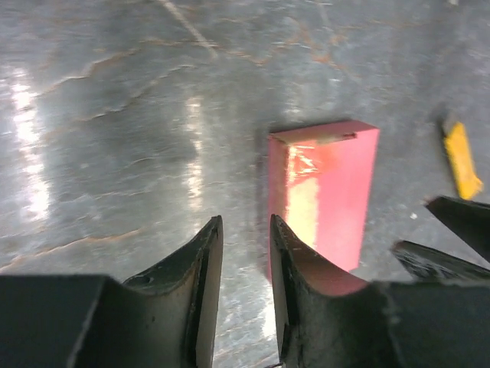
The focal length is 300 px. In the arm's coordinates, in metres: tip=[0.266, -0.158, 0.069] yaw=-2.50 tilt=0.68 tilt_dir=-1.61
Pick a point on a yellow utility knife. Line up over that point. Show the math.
Yellow utility knife: at (468, 184)
Where the gripper would land: (204, 185)
Error right in the image ~ 0.305 m
Error up in the image ~ -0.049 m
Image right, in the arm's axes = (cos(yaw), sin(yaw)) = (cos(-2.50), sin(-2.50)) = (-0.801, -0.598)
Image up, in the arm's axes = (-sin(yaw), cos(yaw)) = (0.598, -0.801)
Move = error right * image right + error up * image up = 0.305 * (-0.801, -0.598) + (-0.049) * (0.598, -0.801) = (-0.274, -0.143) m
Target = tip + move = (0.266, -0.158) + (-0.274, -0.143) = (-0.008, -0.301) m
Distance to move = sqrt((-0.274)**2 + (-0.143)**2) = 0.309 m
Lined up before the move (within 0.02 m)? 0.309 >= 0.02, so no
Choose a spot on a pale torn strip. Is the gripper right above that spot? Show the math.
Pale torn strip: at (200, 34)
Where the gripper would land: (204, 185)
Error right in the image ~ 0.002 m
Error up in the image ~ 0.091 m
Image right, in the arm's axes = (cos(yaw), sin(yaw)) = (cos(-2.50), sin(-2.50)) = (-0.801, -0.598)
Image up, in the arm's axes = (-sin(yaw), cos(yaw)) = (0.598, -0.801)
Move = error right * image right + error up * image up = 0.002 * (-0.801, -0.598) + 0.091 * (0.598, -0.801) = (0.053, -0.074) m
Target = tip + move = (0.266, -0.158) + (0.053, -0.074) = (0.319, -0.232) m
Distance to move = sqrt(0.053**2 + (-0.074)**2) = 0.091 m
Lined up (within 0.02 m)? 0.091 >= 0.02, so no
